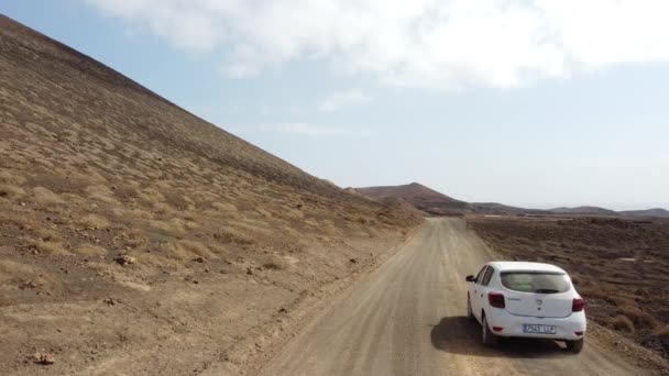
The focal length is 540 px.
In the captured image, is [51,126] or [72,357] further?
[51,126]

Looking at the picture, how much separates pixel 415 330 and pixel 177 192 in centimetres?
2467

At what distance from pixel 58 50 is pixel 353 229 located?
55.2 m

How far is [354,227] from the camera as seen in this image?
160 ft

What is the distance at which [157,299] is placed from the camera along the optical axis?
13.7 metres

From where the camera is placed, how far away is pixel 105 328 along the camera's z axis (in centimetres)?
1107

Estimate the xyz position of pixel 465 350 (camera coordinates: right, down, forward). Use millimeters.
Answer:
(2823, 3484, 11633)

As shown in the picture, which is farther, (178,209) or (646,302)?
(178,209)

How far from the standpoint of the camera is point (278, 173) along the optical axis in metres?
79.4

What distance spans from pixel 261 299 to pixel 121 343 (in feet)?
21.8

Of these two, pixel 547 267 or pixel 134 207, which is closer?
pixel 547 267

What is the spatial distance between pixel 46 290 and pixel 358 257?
841 inches

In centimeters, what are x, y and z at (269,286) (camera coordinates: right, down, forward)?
(-228, 342, 1884)

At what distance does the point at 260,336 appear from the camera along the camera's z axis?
42.0ft

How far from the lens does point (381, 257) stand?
1326 inches

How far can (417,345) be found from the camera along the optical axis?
11.9 metres

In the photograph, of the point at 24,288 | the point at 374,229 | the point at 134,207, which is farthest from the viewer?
the point at 374,229

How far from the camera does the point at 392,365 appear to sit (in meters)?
10.3

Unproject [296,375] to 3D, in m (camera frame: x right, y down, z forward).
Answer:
(-0.67, 3.32, 9.59)

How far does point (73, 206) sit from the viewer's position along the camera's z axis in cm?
2150

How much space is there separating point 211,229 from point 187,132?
159 ft

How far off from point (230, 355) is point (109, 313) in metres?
3.02

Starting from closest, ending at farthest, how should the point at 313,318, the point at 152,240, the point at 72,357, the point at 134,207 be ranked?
the point at 72,357 < the point at 313,318 < the point at 152,240 < the point at 134,207
